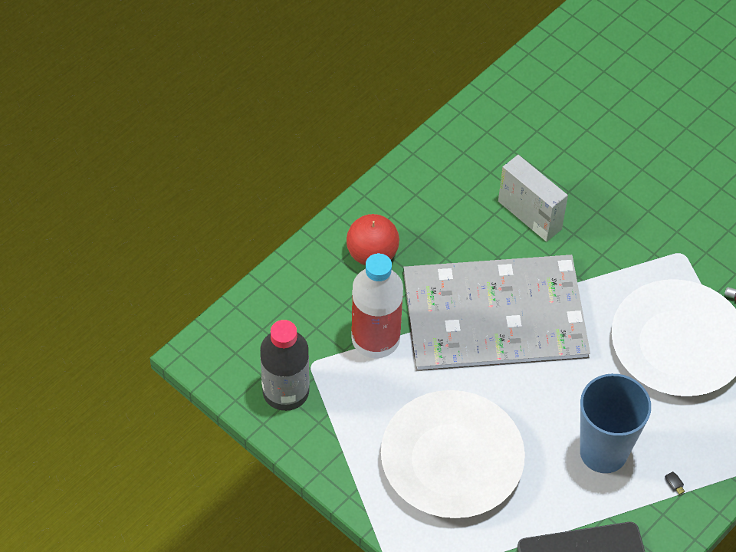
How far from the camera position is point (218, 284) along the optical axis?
11.068ft

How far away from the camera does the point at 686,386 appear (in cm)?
228.8

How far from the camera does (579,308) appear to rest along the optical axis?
2.347 metres

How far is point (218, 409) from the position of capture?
2275 mm

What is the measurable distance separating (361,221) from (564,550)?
1.573 ft

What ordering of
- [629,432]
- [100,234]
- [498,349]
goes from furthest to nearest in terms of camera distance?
1. [100,234]
2. [498,349]
3. [629,432]

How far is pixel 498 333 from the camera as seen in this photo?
2326mm

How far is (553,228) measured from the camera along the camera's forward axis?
240.3 centimetres

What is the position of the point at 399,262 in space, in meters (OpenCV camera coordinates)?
(0.040, -0.017, 2.394)

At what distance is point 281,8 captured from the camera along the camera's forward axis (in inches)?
146.65

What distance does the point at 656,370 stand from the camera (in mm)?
2308

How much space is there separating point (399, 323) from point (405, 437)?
0.137m

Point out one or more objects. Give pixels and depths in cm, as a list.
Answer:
- book (495,313): 234.1 cm

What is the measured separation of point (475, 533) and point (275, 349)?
0.310 metres

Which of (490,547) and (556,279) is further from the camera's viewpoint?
(556,279)

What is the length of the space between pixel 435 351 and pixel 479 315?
7.6 centimetres

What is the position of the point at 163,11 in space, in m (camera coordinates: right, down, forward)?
(-0.396, -0.514, 3.717)

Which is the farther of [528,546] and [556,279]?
[556,279]
